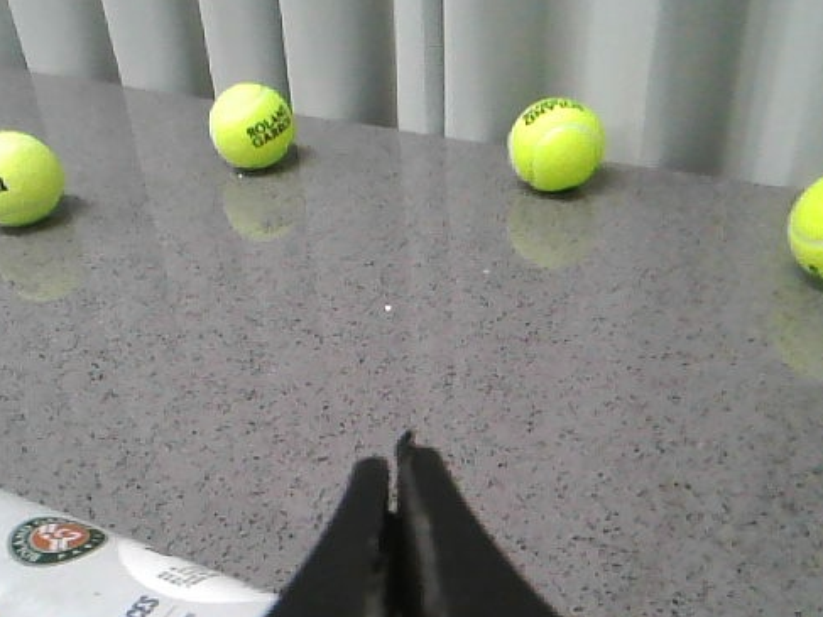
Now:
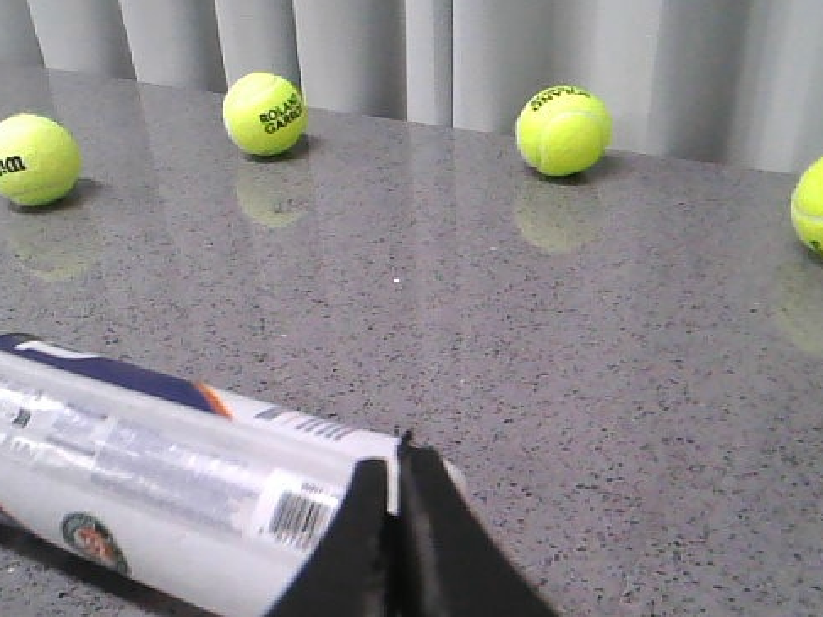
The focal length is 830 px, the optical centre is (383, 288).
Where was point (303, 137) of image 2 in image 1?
[292, 148]
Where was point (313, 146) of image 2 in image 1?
[302, 157]
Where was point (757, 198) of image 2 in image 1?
[754, 215]
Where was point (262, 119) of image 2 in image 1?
[250, 132]
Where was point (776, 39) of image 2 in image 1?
[773, 50]
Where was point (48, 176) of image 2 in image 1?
[30, 197]
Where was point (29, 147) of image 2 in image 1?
[11, 168]
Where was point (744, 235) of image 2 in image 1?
[741, 256]
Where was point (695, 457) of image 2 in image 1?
[693, 504]
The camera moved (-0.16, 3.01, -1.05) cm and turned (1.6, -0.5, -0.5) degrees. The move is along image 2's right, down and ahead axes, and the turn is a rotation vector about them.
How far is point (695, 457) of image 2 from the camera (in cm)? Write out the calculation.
Match in image 1: (693, 504)
Lens distortion: small
Corrected for the turn = (693, 504) rotated by (-1.6, 0.5, 0.5) degrees = (702, 532)
Shift in y = 532 − 457 = 75 px
Pixels from centre = 532 − 288 = 244 px
Depth = (focal length × move down − pixels from centre × move ahead) / shift = (830 × 3.01 − 244 × (-1.05)) / 75 = (2498.3 − (-256.2)) / 75 = 2754.5 / 75 = 36.7 cm
